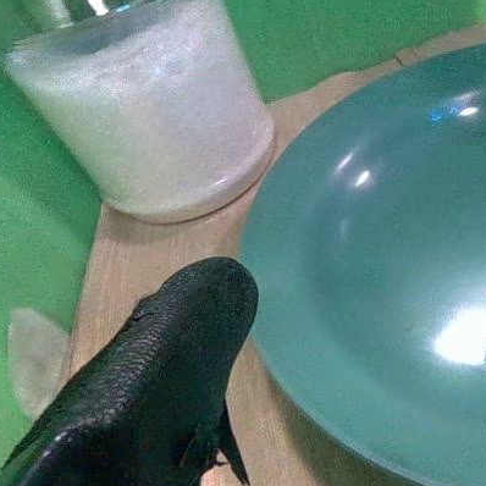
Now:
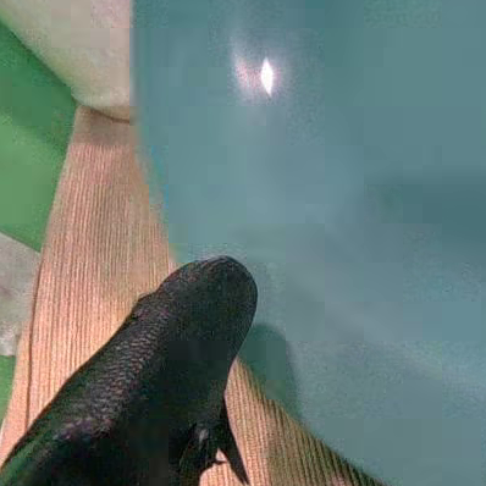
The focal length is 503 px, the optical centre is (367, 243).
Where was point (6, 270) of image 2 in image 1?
[44, 349]
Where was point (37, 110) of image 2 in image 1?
[73, 209]
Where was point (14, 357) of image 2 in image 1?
hidden
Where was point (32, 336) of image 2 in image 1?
hidden
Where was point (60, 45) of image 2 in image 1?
[113, 169]
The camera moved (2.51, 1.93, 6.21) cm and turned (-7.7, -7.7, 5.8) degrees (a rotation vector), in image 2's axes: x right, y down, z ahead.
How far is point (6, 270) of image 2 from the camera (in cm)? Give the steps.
Match in image 1: (44, 349)
Lens distortion: small
Without the rotation = (44, 349) rotated by (7.7, 7.7, -5.8) degrees = (146, 301)
Shift in x = 146 - 6 = 140 px
Pixels from centre = 146 - 367 = -221 px
Depth = (focal length · move right - pixels from centre · move ahead) / shift = (503 · 2.51 - (-221) · 6.21) / 140 = (1262.53 - (-1372.41)) / 140 = 2634.94 / 140 = 18.8 cm
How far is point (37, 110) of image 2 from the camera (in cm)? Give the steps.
Match in image 1: (73, 209)
Lens distortion: small
Without the rotation = (73, 209) rotated by (7.7, 7.7, -5.8) degrees = (149, 170)
Shift in x = 149 - 37 = 112 px
Pixels from centre = 149 - 367 = -218 px
Depth = (focal length · move right - pixels from centre · move ahead) / shift = (503 · 2.51 - (-218) · 6.21) / 112 = (1262.53 - (-1353.78)) / 112 = 2616.31 / 112 = 23.4 cm
